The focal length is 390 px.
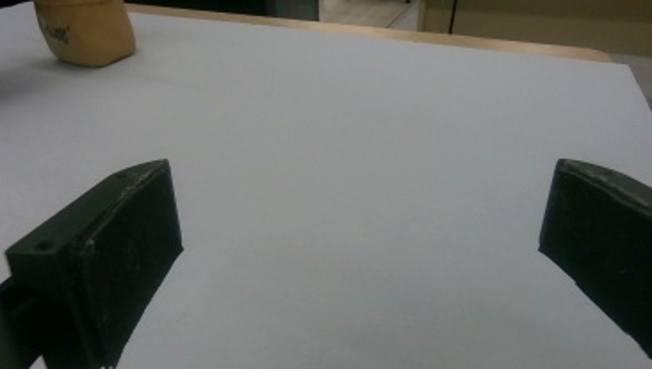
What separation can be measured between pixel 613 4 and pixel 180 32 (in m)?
1.44

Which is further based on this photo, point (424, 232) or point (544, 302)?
point (424, 232)

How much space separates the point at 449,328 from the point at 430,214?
0.07 metres

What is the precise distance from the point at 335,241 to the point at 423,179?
72 mm

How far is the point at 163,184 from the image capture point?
0.09 metres

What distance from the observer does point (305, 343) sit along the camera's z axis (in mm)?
153

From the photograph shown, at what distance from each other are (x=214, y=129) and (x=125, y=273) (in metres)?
0.23

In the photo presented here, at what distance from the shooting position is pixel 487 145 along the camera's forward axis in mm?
256

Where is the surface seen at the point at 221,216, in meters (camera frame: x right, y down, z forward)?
(-0.057, 0.018, 0.213)

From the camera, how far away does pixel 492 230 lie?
0.20 m

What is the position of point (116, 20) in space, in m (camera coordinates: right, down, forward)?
(-0.203, -0.159, 0.377)

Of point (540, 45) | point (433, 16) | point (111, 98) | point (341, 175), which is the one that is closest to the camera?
point (341, 175)

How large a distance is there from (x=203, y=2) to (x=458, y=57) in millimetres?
1324

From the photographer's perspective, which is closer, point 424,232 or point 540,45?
point 424,232

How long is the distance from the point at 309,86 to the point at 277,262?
0.20m

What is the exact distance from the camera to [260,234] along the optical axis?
0.20m

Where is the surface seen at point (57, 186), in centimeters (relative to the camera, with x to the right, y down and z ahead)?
(-16.4, 0.1, 23.8)

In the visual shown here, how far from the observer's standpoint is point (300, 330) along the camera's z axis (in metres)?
0.16

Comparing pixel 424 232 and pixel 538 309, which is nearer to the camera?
pixel 538 309

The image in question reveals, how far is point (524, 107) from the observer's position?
0.966ft

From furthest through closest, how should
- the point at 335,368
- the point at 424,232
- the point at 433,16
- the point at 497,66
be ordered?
1. the point at 433,16
2. the point at 497,66
3. the point at 424,232
4. the point at 335,368

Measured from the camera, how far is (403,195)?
0.22 m

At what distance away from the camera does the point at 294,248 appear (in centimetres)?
19.3
